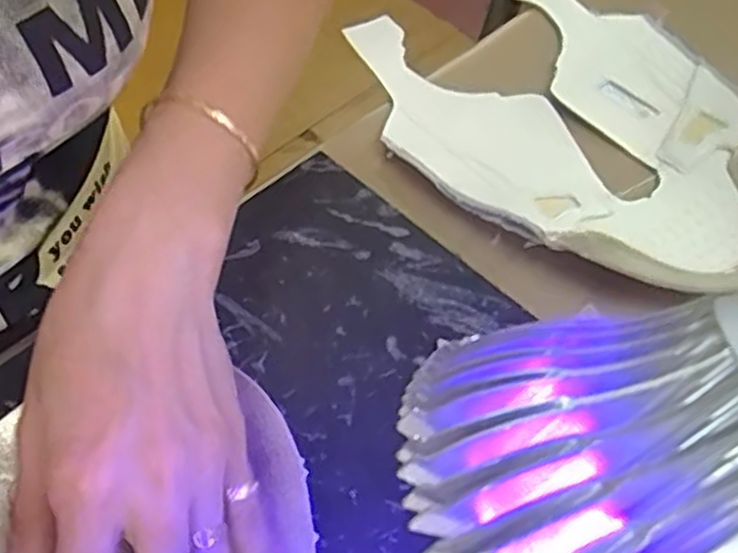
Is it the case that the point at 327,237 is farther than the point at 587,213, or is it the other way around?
the point at 587,213

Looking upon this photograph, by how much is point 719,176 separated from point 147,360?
30.0cm

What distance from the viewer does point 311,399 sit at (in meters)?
0.298

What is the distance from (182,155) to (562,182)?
0.667 feet

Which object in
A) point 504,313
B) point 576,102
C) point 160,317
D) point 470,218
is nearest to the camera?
point 160,317

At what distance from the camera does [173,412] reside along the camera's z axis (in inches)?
8.97

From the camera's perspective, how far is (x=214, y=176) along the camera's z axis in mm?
278

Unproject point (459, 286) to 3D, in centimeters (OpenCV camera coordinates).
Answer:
(3.8, 0.4, 32.9)

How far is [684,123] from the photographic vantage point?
1.352 ft

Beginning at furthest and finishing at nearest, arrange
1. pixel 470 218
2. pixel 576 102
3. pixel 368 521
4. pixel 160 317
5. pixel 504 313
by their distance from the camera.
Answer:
pixel 576 102 → pixel 470 218 → pixel 504 313 → pixel 368 521 → pixel 160 317

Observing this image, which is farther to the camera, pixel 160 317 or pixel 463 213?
pixel 463 213

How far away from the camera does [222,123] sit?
0.281 m

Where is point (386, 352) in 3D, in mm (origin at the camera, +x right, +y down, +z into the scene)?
(7, 31, 310)

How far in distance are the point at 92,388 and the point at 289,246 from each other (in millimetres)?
135

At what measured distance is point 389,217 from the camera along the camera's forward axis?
0.350m

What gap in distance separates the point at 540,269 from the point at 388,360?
93 mm

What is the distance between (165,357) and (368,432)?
9.0cm

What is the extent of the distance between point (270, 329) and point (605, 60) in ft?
0.842

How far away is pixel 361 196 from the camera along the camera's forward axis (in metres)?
0.358

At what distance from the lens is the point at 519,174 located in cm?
38.9

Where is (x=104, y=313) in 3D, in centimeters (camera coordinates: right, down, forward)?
(-8.6, 1.2, 23.6)

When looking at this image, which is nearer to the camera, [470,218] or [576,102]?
[470,218]

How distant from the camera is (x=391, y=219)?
13.77 inches
